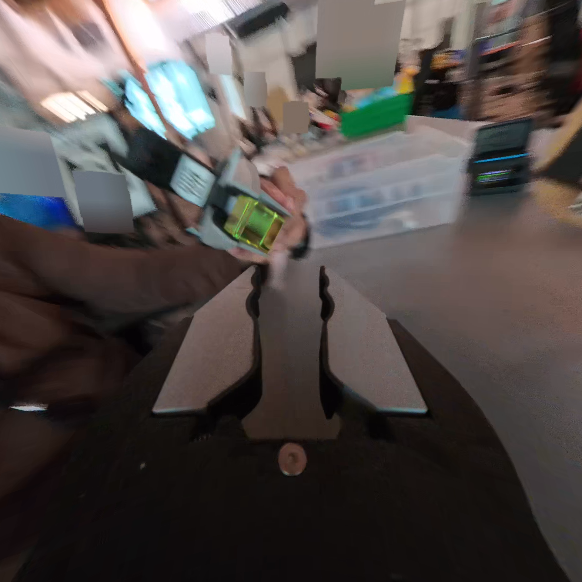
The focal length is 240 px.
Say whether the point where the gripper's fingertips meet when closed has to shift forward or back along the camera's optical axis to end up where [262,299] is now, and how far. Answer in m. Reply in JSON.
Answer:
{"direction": "forward", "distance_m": 0.194}

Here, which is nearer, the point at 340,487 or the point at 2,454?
the point at 340,487

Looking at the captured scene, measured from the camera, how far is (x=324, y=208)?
1.192 ft

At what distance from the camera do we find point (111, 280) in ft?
1.323

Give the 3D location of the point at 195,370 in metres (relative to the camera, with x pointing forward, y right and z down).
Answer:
(0.073, -0.028, 0.024)

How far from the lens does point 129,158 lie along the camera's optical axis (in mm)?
223

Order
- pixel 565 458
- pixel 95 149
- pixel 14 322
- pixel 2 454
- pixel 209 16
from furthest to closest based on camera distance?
1. pixel 209 16
2. pixel 95 149
3. pixel 14 322
4. pixel 2 454
5. pixel 565 458

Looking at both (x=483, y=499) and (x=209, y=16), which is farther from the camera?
(x=209, y=16)

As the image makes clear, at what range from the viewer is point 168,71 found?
179.36 inches

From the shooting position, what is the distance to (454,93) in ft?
10.820

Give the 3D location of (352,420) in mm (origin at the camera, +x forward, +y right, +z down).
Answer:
(61, 15, 32)

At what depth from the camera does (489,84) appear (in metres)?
4.690

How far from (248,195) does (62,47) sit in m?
6.688

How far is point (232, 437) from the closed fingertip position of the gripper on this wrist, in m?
0.109

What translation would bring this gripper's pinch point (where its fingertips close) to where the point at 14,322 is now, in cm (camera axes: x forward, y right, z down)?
(16.6, -36.0, 5.5)

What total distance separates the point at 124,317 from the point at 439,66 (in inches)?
189.76

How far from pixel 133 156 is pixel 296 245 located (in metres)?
0.174

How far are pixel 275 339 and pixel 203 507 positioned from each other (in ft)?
0.778

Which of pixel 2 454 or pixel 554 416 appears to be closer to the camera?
pixel 554 416

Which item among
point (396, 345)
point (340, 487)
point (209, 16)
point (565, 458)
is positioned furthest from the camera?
point (209, 16)

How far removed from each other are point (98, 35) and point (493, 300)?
710.0 centimetres

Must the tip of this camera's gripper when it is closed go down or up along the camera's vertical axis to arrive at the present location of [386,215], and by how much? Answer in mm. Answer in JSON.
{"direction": "up", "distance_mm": 99}

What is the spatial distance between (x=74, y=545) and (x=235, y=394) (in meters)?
0.036

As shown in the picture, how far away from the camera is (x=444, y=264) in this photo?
0.970ft

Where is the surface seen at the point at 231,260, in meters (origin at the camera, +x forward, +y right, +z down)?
(0.392, -0.095, -0.048)

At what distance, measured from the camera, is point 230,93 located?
4.896 m

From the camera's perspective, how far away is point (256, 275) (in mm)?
124
